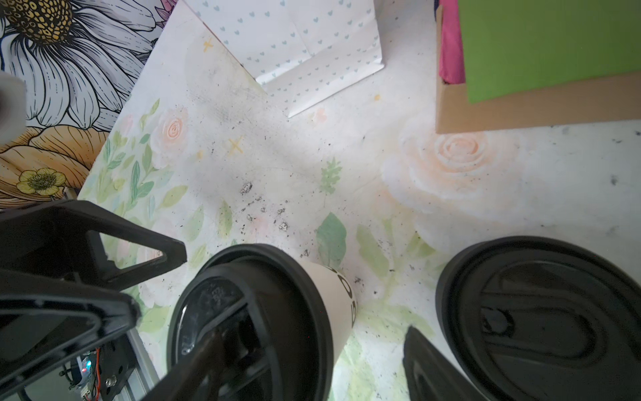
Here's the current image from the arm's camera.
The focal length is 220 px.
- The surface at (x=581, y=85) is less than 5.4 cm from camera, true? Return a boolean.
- false
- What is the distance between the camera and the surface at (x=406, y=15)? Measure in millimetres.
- Roughly 219 mm from the viewpoint.
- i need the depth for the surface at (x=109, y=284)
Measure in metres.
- The surface at (x=109, y=284) sits about 0.158 m away.
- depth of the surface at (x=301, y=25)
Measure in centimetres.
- Depth: 16.5 cm.
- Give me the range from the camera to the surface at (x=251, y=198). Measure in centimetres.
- About 26.3 cm from the camera.
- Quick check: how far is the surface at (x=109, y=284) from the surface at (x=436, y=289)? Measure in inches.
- Approximately 9.4 in.
